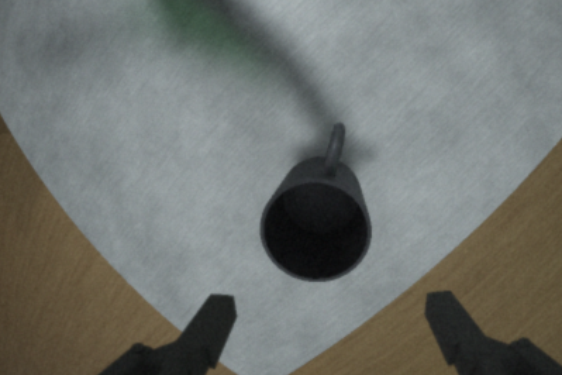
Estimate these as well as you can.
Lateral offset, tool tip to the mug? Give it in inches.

0.4 left

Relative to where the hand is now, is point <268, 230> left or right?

left

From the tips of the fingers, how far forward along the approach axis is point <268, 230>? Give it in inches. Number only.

4.4

